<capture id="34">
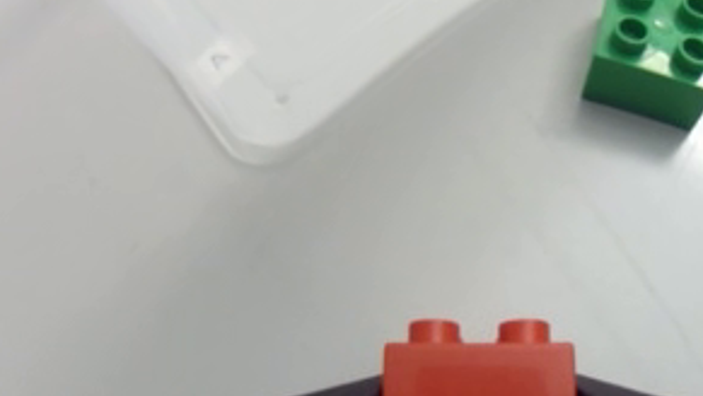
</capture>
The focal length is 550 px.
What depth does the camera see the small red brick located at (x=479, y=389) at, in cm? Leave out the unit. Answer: 8.0
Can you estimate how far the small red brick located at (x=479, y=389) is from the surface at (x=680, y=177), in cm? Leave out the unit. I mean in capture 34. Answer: 8.0
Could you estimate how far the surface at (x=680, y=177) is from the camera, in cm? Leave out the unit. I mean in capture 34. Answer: 11.7
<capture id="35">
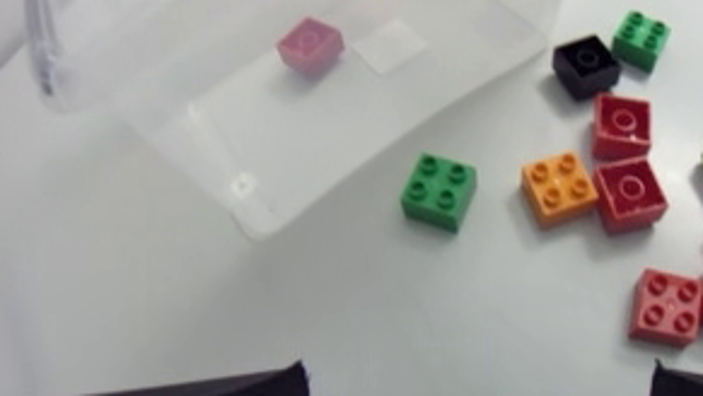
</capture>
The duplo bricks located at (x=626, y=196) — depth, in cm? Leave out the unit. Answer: 25.4
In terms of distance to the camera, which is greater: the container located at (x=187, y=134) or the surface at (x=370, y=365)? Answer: surface at (x=370, y=365)
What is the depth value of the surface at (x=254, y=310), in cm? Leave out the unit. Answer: 29.5
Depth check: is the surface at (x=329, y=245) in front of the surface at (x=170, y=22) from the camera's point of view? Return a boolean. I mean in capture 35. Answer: false
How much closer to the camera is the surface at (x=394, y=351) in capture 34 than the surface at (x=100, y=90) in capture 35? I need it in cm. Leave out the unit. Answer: 7.4
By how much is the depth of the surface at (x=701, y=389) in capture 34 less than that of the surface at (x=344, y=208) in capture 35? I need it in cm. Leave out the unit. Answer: 21.5
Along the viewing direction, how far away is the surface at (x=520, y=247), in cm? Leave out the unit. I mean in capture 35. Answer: 27.7
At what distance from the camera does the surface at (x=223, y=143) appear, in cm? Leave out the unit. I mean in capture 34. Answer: 14.8
